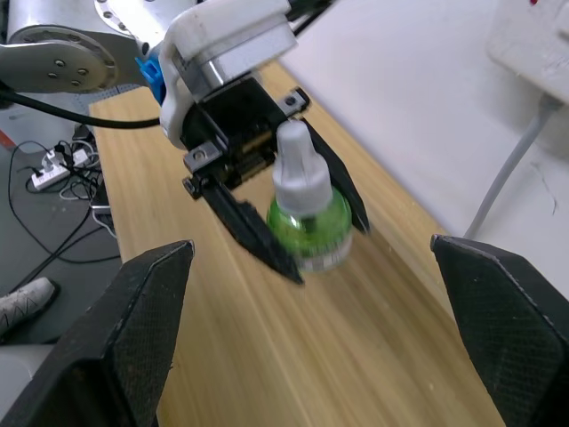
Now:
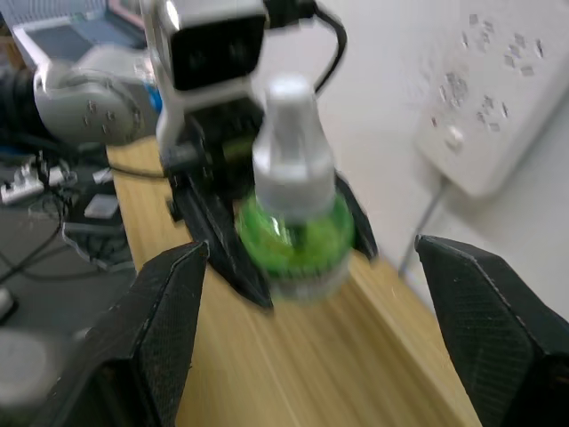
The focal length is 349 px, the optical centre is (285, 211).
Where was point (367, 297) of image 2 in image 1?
[422, 284]
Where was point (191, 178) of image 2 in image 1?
moved
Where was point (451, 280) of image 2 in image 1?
on the gripper
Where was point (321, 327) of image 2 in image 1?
[360, 330]
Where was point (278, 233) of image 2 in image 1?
moved
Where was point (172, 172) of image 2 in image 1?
moved
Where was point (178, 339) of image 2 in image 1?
on the gripper
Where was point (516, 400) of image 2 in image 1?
on the gripper
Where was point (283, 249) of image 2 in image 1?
moved
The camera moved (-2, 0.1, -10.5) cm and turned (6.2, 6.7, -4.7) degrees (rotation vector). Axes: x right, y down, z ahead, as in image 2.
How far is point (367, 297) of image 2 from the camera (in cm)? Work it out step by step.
Same point in image 1: (422, 284)
Lens distortion: small
Without the rotation = (422, 284) rotated by (-6.2, -6.7, 4.7) degrees = (372, 330)
Parallax in y = 330 − 297 = 33 px
Pixels from centre = 330 − 211 = 119 px
Depth = (focal length × move down − pixels from centre × move ahead) ÷ parallax = (349 × 0.1 − 119 × (-10.5)) ÷ 33 = (34.9 − (-1249.5)) ÷ 33 = 1284.4 ÷ 33 = 38.9 cm
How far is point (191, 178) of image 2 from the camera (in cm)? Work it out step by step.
Same point in image 1: it moved, so can't triangulate
Depth by eye ≈ 15.5 cm
